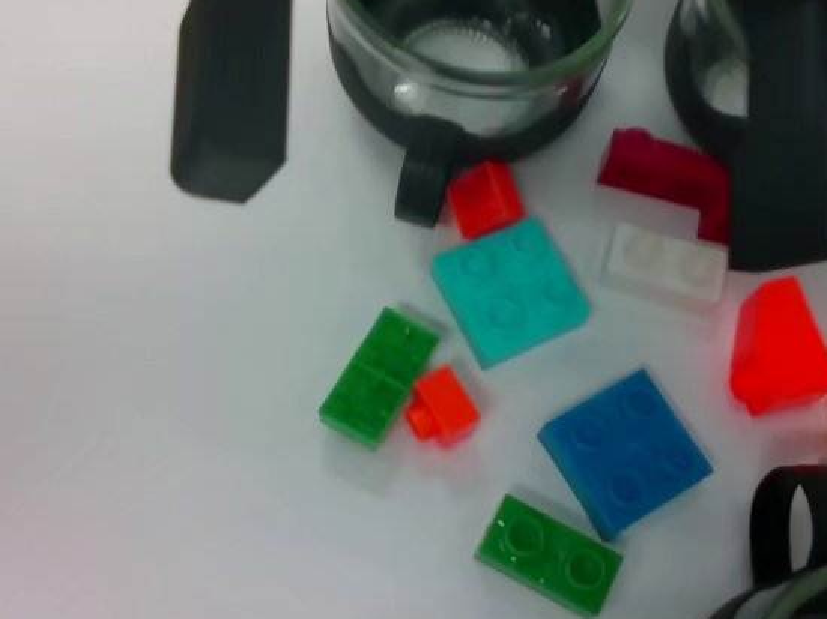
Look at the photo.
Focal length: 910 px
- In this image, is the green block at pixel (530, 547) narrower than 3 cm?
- Yes.
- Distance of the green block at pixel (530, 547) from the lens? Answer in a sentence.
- Relative to the camera, the green block at pixel (530, 547) sits at a depth of 0.214 m.
